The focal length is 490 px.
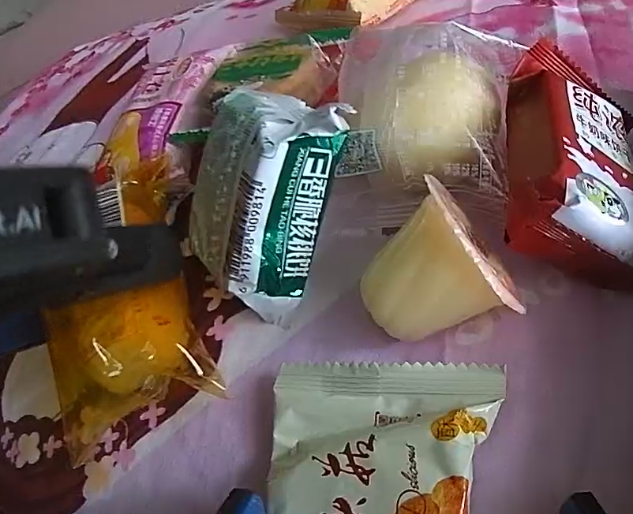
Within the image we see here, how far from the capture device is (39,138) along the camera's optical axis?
1.026 ft

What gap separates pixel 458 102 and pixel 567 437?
4.27 inches

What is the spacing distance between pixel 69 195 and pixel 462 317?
0.338 ft

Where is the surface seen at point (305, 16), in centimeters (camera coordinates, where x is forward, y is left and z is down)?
(25.5, 1.2, -13.9)

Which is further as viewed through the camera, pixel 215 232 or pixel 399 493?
pixel 215 232

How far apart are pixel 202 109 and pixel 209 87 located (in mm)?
11

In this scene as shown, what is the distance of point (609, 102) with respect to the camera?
0.15m

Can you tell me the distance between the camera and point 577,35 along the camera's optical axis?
217 millimetres

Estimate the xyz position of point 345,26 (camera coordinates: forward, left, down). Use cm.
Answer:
(24.1, -1.0, -12.5)

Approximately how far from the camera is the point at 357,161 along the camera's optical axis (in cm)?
15.8

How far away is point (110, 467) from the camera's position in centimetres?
15.3

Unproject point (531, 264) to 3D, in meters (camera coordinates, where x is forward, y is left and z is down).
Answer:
(0.145, -0.068, 0.001)

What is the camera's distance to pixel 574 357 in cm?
12.4

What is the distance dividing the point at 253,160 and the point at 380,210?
5.0 centimetres

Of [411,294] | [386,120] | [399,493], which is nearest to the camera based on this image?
[399,493]

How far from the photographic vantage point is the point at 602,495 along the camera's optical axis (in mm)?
99

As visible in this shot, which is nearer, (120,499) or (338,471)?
(338,471)

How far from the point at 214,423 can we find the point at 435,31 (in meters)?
0.15

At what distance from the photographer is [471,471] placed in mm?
104

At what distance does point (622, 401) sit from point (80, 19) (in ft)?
2.41

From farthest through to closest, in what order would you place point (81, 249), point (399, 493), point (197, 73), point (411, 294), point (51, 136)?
point (51, 136) > point (197, 73) > point (411, 294) > point (399, 493) > point (81, 249)

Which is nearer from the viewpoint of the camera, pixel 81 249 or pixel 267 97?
pixel 81 249

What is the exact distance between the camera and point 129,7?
50.8 cm
